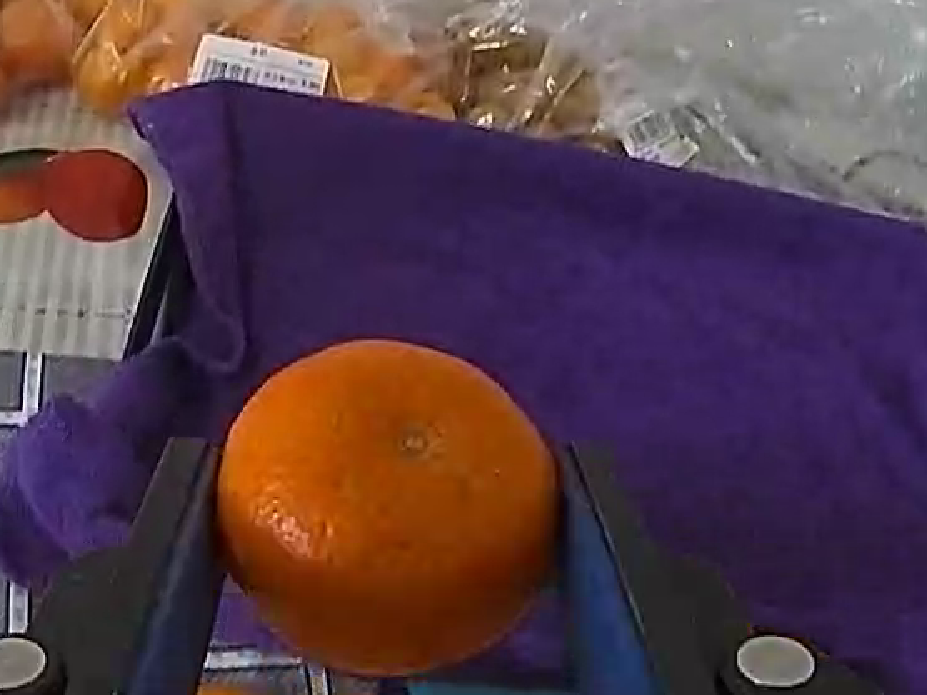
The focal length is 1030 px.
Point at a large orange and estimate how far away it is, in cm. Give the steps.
Pixel: (389, 497)
Edge pixels: (217, 507), (557, 507)
Size in the image = 557 - 217 = 340 px
Actual size: about 3.6 cm
Distance from the camera = focal length * actual size / size in the image = 1030 * 3.6 / 340 = 10.9 cm
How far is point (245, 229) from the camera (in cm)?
37.7
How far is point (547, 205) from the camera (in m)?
0.417
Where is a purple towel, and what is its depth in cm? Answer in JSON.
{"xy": [787, 377], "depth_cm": 38.5}
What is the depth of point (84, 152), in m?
0.410
